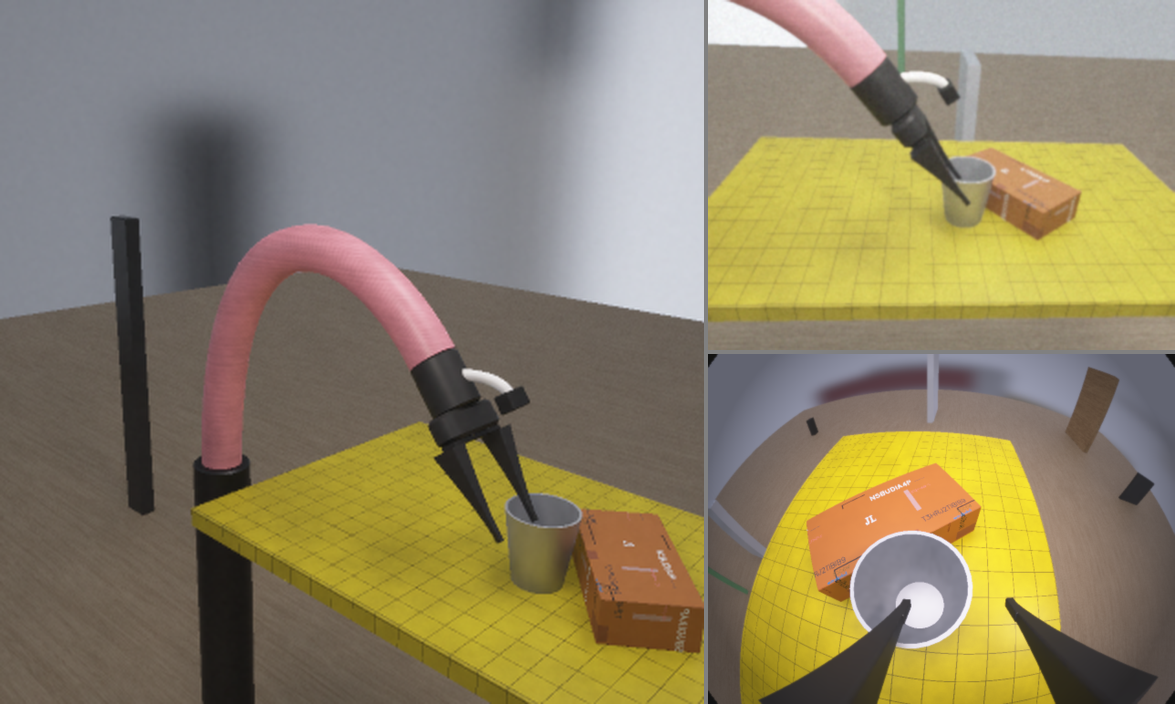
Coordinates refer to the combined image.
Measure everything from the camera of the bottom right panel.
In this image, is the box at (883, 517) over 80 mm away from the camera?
Yes
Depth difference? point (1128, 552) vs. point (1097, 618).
Roughly 266 mm
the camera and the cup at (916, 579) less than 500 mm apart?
Yes
